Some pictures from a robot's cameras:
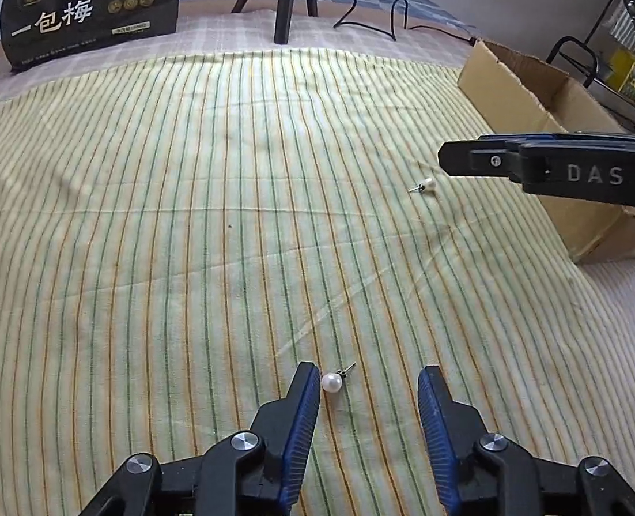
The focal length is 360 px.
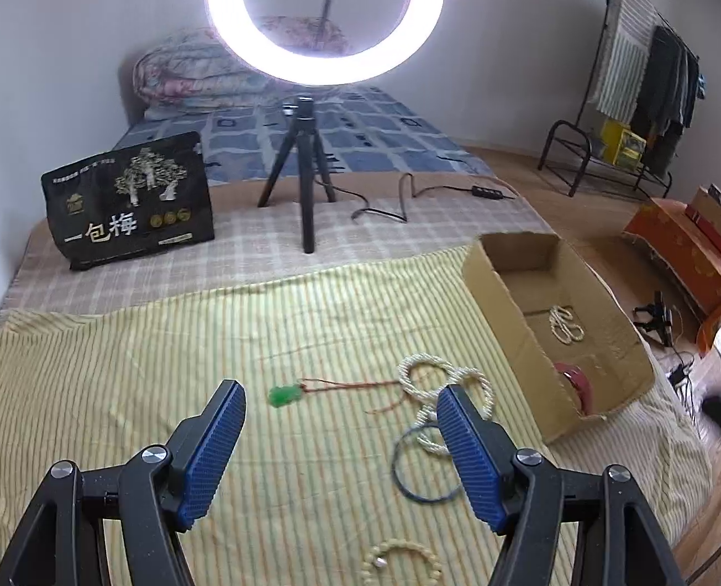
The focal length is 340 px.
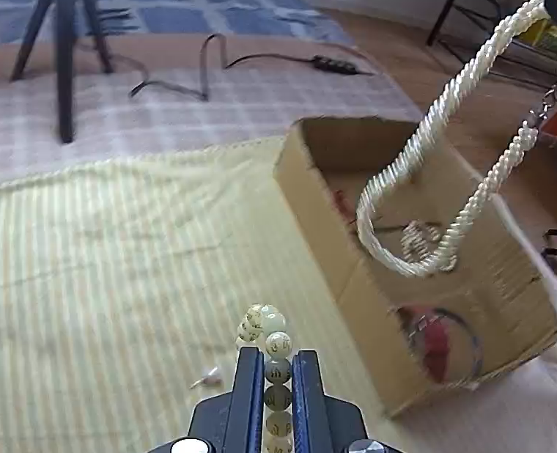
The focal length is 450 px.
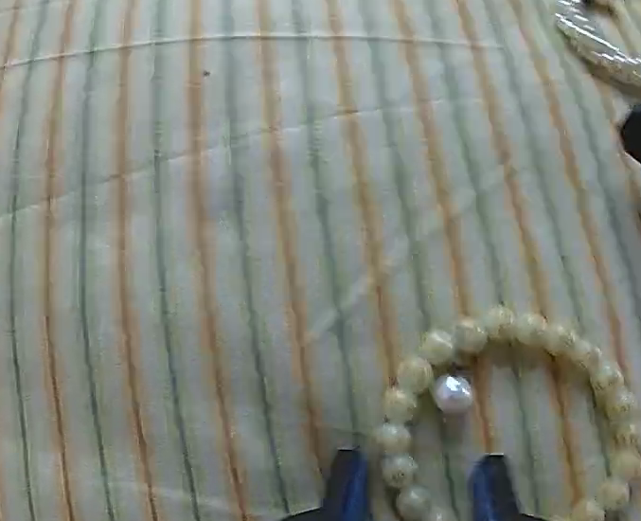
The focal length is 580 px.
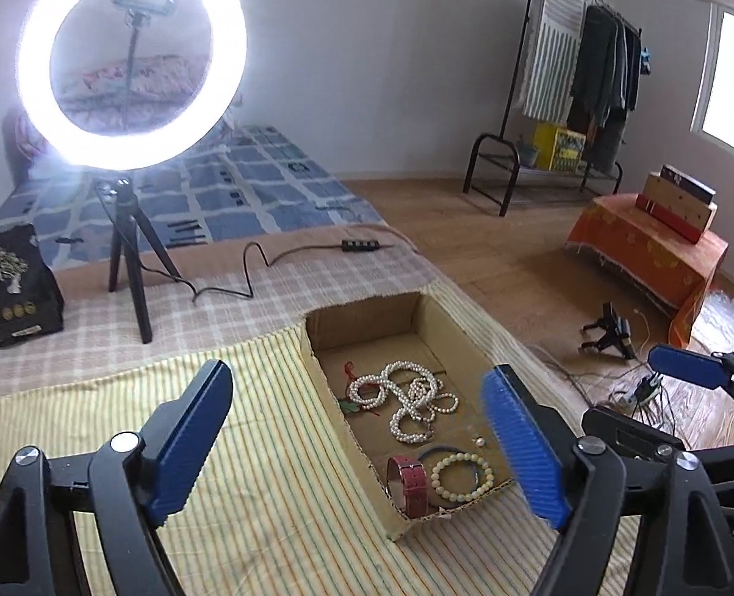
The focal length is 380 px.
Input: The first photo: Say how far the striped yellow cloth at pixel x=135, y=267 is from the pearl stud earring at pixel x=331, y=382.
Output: 10.7 centimetres
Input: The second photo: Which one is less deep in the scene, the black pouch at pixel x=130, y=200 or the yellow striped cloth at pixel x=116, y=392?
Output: The yellow striped cloth
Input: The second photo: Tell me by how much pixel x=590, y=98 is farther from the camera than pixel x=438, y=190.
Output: 76.4 centimetres
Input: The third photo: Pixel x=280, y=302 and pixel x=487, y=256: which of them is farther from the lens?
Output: Pixel x=487, y=256
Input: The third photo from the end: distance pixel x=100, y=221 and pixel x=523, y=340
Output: 37.4 centimetres
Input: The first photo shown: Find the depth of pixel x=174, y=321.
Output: 14.6 centimetres
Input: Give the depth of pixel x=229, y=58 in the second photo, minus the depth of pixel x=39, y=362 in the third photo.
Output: 57.7 centimetres
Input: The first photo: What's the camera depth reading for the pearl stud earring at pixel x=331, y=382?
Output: 13.7 centimetres
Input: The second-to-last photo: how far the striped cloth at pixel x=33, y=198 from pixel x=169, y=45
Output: 5.2 centimetres
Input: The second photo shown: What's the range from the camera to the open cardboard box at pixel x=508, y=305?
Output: 33.5 centimetres
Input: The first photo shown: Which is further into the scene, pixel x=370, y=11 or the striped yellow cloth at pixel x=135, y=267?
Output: Pixel x=370, y=11
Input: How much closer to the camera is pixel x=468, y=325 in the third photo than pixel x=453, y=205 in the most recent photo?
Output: 148.5 centimetres
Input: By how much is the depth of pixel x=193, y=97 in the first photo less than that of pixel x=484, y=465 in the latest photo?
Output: 9.4 centimetres
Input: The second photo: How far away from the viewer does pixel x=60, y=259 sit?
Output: 36.3 centimetres
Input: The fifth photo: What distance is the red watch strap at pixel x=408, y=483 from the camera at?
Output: 27.0 centimetres
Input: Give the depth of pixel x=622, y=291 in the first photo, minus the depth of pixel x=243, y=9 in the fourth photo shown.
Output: 5.5 centimetres
